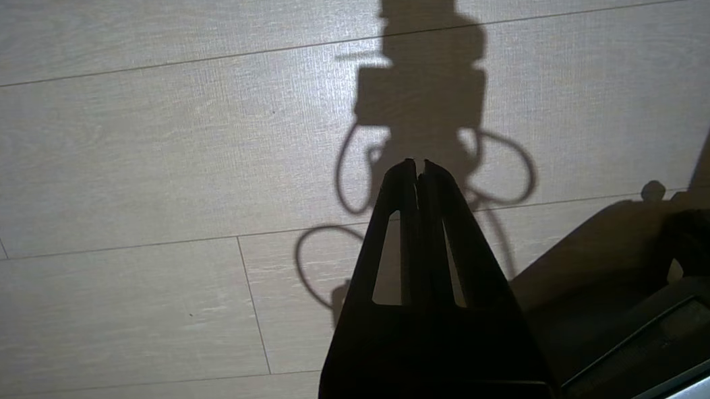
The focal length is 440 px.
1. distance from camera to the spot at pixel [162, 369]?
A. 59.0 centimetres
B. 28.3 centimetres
A
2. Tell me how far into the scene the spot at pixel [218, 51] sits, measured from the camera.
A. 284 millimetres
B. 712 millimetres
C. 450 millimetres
C
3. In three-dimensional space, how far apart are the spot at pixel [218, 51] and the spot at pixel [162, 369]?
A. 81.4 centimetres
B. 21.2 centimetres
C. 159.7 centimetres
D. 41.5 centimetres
D
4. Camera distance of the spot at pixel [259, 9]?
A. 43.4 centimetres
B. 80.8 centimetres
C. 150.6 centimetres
A
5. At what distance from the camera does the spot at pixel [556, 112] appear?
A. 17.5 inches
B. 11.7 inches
A
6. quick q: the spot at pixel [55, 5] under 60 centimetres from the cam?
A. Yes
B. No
A
